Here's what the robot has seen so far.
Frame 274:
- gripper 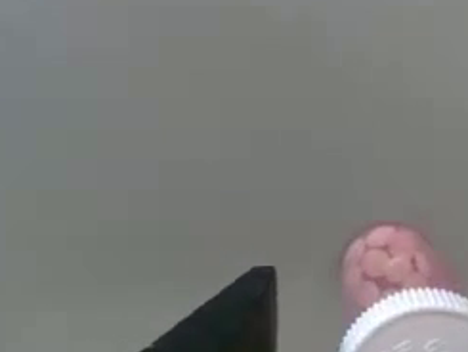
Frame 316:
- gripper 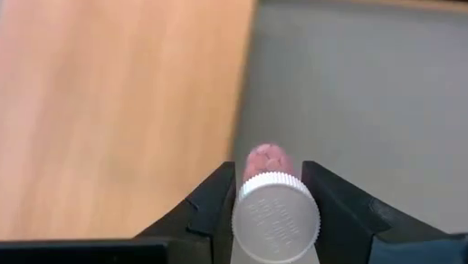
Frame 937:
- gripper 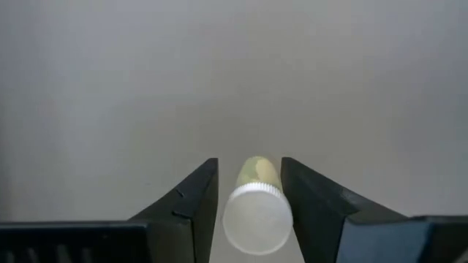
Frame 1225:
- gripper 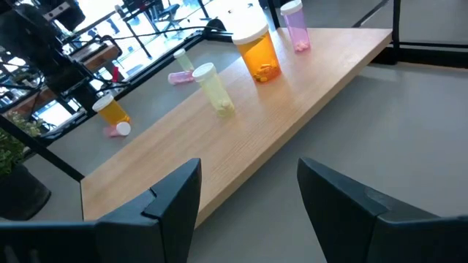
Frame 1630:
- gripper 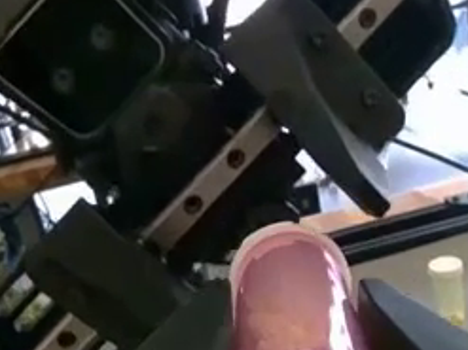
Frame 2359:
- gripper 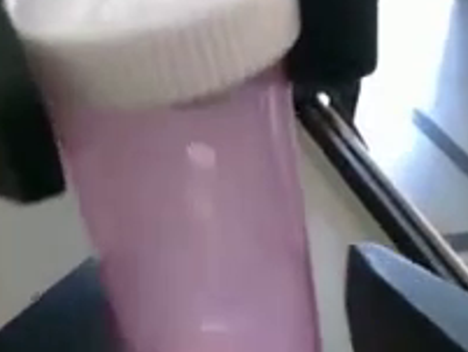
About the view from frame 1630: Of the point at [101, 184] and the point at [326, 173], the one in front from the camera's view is the point at [326, 173].
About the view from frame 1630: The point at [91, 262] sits 18 centimetres from the camera.
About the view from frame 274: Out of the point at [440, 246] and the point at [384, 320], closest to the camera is the point at [384, 320].
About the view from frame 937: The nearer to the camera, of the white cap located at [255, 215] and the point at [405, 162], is the white cap located at [255, 215].
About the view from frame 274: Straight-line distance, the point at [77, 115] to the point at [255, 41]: 5 centimetres.
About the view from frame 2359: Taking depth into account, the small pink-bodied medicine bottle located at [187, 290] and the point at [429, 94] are 284 centimetres apart.
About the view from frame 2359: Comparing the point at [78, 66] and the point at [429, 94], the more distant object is the point at [429, 94].
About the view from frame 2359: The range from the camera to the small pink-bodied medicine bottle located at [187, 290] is 7 centimetres.
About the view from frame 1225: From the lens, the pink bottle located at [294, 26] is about 30 centimetres away.
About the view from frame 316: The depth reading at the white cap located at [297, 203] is 8 centimetres.
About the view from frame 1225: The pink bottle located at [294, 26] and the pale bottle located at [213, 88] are 14 centimetres apart.
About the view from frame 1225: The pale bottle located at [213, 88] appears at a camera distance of 27 centimetres.
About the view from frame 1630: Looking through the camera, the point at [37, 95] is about 19 centimetres away.
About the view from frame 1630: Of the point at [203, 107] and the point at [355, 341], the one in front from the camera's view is the point at [355, 341].
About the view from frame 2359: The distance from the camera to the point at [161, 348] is 8 centimetres.
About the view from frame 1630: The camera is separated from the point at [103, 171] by 21 centimetres.
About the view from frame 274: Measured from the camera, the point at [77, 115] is 15 centimetres away.
